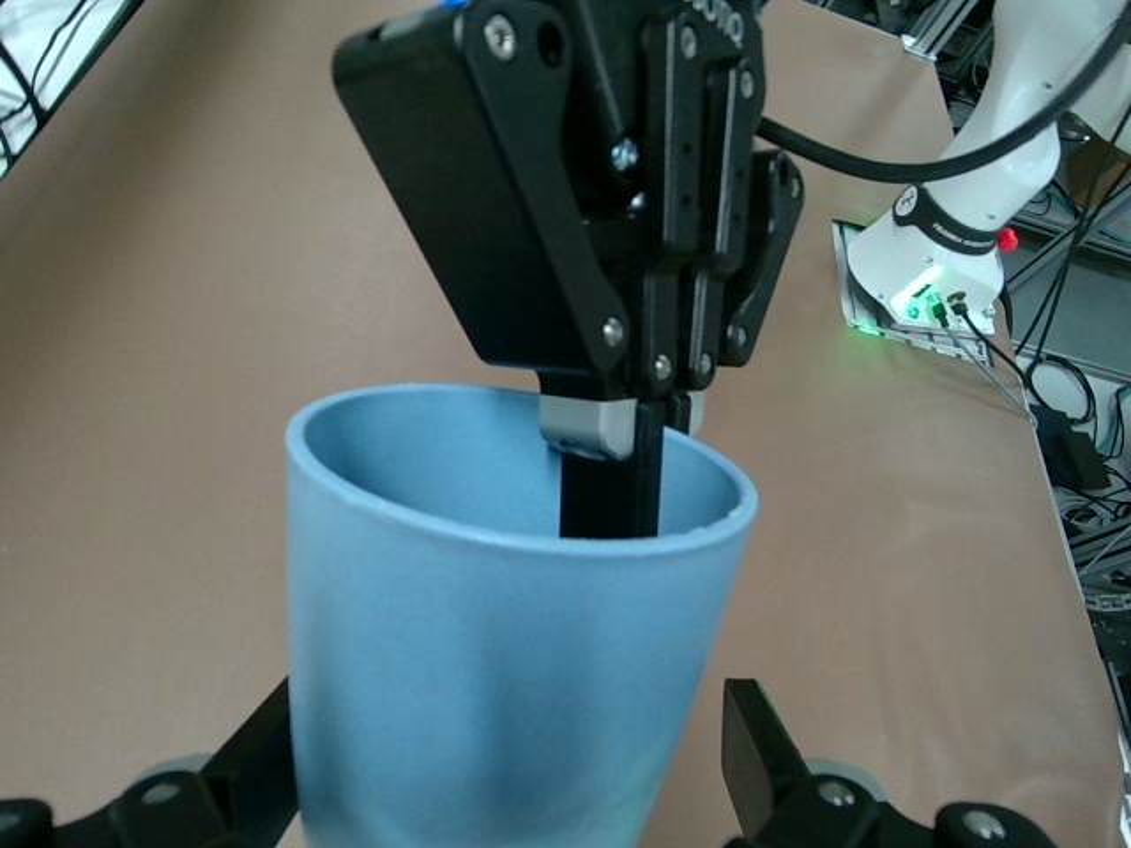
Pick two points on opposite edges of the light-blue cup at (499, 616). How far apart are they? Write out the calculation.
Real size: about 7.6 cm
Edges: (290, 616), (720, 616)
Size in the image = 720 - 290 = 430 px
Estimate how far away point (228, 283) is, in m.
0.670
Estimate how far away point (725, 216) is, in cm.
16.3
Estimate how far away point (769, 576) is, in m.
0.668
